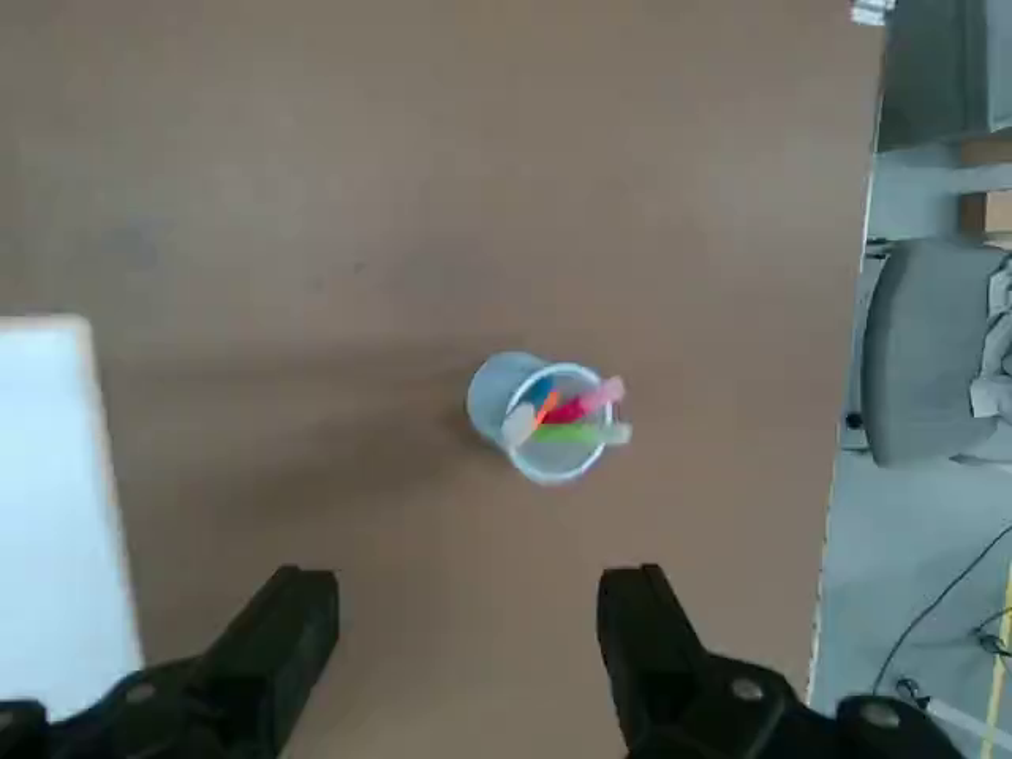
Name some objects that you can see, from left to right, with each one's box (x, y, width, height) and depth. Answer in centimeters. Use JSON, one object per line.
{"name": "light blue cup", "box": [466, 351, 148, 134], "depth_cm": 48.7}
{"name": "gray office chair", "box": [860, 240, 152, 226], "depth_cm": 122.4}

